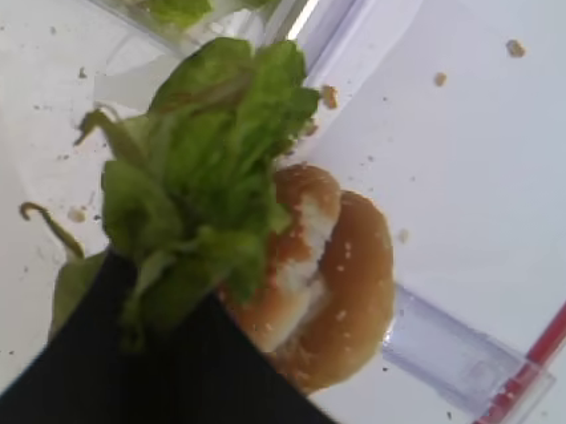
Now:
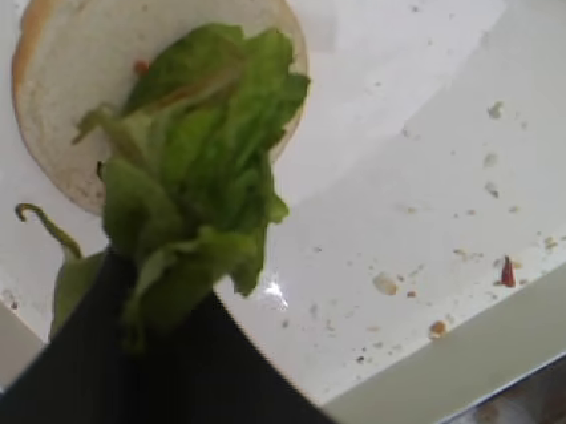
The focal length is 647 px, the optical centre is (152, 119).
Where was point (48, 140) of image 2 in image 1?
out of view
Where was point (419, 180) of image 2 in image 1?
[59, 133]
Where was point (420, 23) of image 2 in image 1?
[8, 33]
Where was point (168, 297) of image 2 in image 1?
on the gripper
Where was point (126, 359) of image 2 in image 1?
on the gripper
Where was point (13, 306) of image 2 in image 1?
out of view
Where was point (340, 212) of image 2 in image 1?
[21, 173]
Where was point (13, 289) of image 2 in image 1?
out of view
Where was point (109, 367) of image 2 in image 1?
on the gripper
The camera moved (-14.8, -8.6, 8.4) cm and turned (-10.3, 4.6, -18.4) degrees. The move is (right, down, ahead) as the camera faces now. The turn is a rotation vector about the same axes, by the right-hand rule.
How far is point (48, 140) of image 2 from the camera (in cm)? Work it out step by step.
Same point in image 1: out of view, so can't triangulate
Estimated depth ≈ 20.5 cm
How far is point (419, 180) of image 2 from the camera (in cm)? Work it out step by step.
Same point in image 1: (59, 133)
Lens distortion: small
Without the rotation = (59, 133) rotated by (10.3, -4.6, 18.4) degrees = (23, -23)
Disparity in x = 23 − 419 = -396 px
Pixels from centre = 23 − 152 = -129 px
Depth = (focal length × move right − pixels from centre × move ahead) ÷ disparity = (647 × (-14.8) − (-129) × 8.4) ÷ (-396) = (-9575.6 − (-1083.6)) ÷ (-396) = -8492 ÷ (-396) = 21.4 cm
